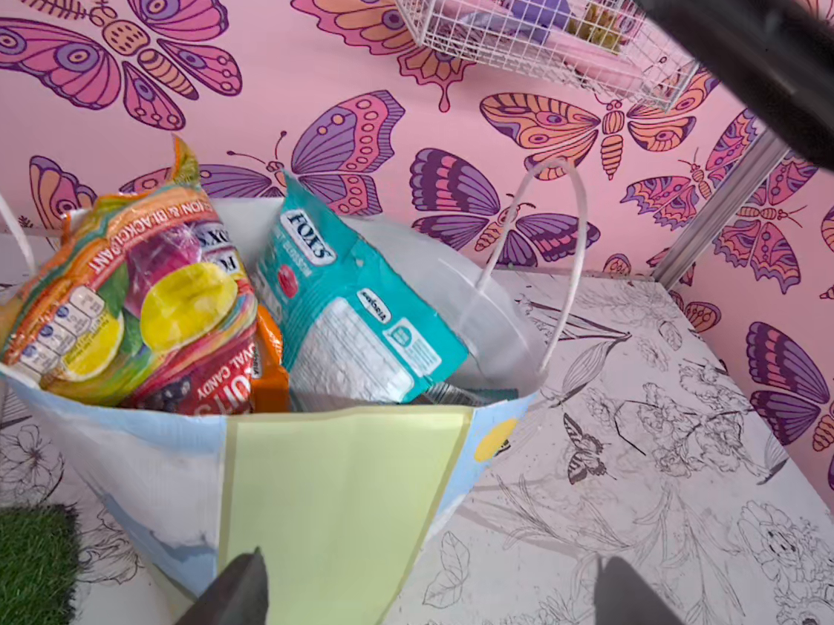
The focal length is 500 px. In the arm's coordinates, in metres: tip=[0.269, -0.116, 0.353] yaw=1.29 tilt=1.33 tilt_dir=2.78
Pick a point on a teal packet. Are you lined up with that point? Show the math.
Teal packet: pixel (370, 345)
Where the gripper would land if lowered vertically: below the image
Error right in the image ~ -0.002 m
Error up in the image ~ 0.126 m
Image right, in the arm's axes = (cos(yaw), sin(yaw)) = (cos(1.29), sin(1.29)) = (0.277, 0.961)
Image up, in the arm's axes = (-sin(yaw), cos(yaw)) = (-0.961, 0.277)
Move = error right * image right + error up * image up = -0.002 * (0.277, 0.961) + 0.126 * (-0.961, 0.277) = (-0.122, 0.033) m
New position = tip + move = (0.269, -0.116) + (-0.122, 0.033) = (0.147, -0.083) m
Distance to move = sqrt((-0.122)**2 + 0.033**2) = 0.126 m
Lined up (within 0.02 m)? 0.126 >= 0.02, so no
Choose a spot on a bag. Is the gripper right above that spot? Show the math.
Bag: pixel (340, 488)
Where the gripper would land if lowered vertically: below the image
Error right in the image ~ -0.003 m
Error up in the image ~ 0.078 m
Image right, in the arm's axes = (cos(yaw), sin(yaw)) = (cos(1.29), sin(1.29)) = (0.277, 0.961)
Image up, in the arm's axes = (-sin(yaw), cos(yaw)) = (-0.961, 0.277)
Move = error right * image right + error up * image up = -0.003 * (0.277, 0.961) + 0.078 * (-0.961, 0.277) = (-0.076, 0.019) m
New position = tip + move = (0.269, -0.116) + (-0.076, 0.019) = (0.193, -0.097) m
Distance to move = sqrt((-0.076)**2 + 0.019**2) = 0.078 m
Lined up (within 0.02 m)? 0.078 >= 0.02, so no
